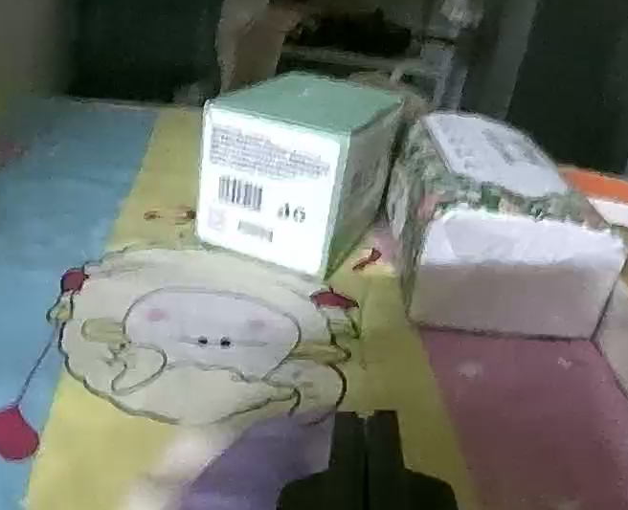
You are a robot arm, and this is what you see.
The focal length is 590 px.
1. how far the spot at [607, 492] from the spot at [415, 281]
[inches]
4.1 inches
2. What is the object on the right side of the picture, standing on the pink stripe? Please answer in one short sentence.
It is a package with a white front and a green and pink patterned top edge.
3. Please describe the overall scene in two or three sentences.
Two packages stand on a surface with colorful stripes and a cartoon character drawn on it. Dark gripper fingers are visible at the bottom edge, and the background is dim and blurry.
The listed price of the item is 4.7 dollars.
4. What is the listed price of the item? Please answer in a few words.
4.7 dollars
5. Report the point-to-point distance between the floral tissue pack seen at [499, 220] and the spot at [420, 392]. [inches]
2.7 inches
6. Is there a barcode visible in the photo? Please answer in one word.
Yes
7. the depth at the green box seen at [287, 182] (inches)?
9.2 inches
